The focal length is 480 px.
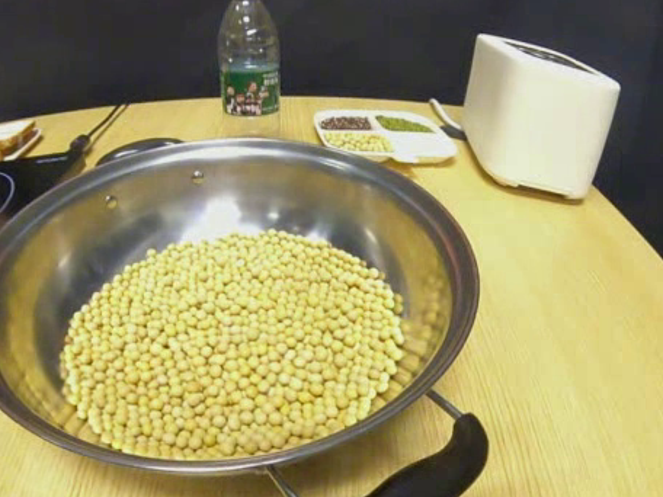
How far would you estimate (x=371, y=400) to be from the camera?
21.1 centimetres

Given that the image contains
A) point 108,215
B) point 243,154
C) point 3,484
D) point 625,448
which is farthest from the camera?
point 243,154

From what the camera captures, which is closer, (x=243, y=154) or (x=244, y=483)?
(x=244, y=483)

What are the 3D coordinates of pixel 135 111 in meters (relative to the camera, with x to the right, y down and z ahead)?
(-0.290, -0.254, 0.652)

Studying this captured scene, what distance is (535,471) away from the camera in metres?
0.197

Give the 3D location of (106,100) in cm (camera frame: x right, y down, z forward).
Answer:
(-38.9, -32.2, 74.0)

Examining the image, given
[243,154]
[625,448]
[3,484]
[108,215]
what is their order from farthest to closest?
[243,154] → [108,215] → [625,448] → [3,484]

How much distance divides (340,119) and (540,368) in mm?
444

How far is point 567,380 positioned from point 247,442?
198 mm

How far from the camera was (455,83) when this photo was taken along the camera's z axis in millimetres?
792

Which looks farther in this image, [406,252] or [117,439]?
[406,252]

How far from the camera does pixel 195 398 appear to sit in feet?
0.681

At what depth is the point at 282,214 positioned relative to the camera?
0.328 m

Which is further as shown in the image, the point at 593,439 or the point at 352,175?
the point at 352,175

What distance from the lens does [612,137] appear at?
76.0 cm

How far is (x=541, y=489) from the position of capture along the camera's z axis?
187mm

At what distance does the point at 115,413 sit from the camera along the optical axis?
0.193m

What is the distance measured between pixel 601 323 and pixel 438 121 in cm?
44.8

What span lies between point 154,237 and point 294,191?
10.5 cm

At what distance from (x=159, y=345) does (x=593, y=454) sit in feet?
0.837

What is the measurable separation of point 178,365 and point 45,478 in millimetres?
97

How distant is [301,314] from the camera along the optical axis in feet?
0.858

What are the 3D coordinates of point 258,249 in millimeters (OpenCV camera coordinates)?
(-49, 0, 310)
